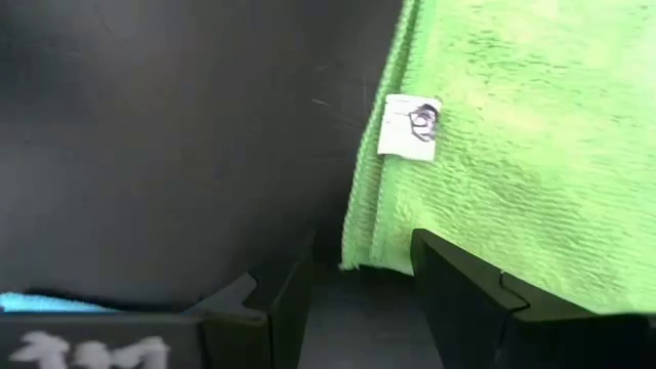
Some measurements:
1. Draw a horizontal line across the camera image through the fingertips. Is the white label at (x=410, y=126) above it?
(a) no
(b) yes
b
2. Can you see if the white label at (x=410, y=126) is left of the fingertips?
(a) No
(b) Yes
a
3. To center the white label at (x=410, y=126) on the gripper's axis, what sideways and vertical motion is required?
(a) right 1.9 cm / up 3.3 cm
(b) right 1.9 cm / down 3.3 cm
a
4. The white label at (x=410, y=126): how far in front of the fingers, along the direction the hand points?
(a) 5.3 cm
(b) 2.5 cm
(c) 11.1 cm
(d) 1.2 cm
b
